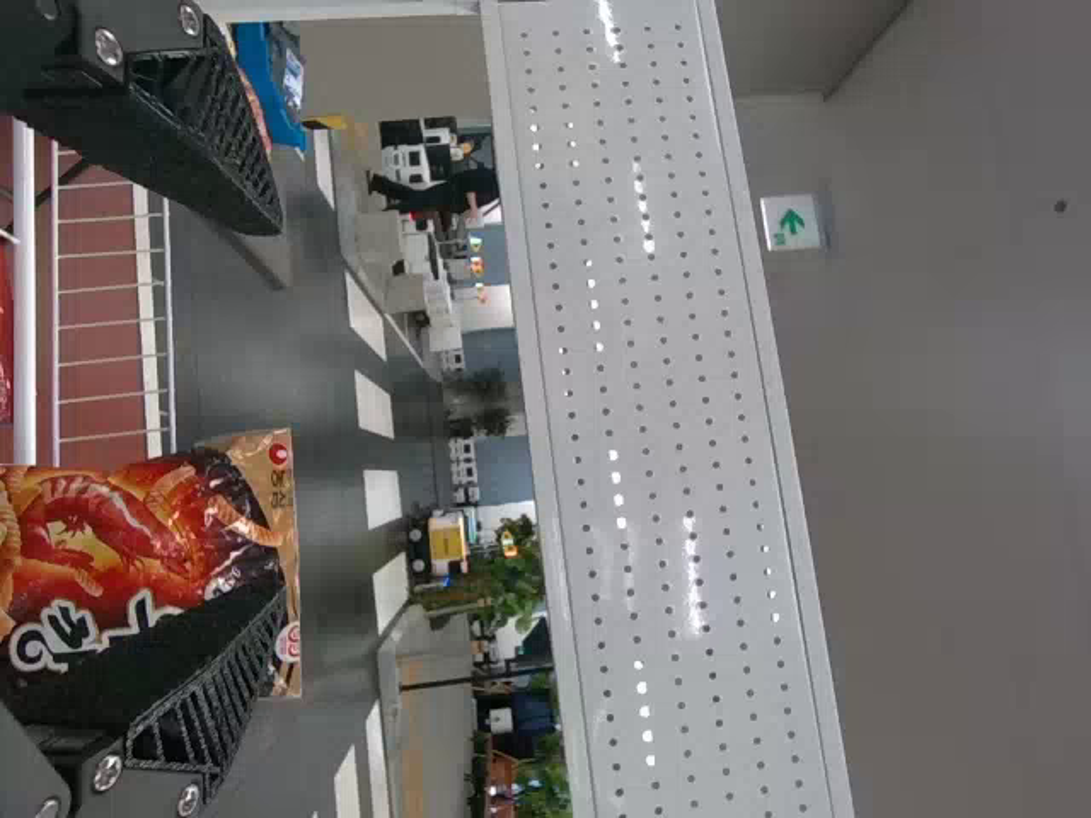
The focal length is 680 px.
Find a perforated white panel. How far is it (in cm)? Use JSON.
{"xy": [665, 411], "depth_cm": 48.7}
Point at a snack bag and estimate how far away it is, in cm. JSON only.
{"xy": [138, 530], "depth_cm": 38.0}
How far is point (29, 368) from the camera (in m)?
0.467
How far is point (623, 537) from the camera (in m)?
0.470
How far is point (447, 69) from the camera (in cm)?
220.6
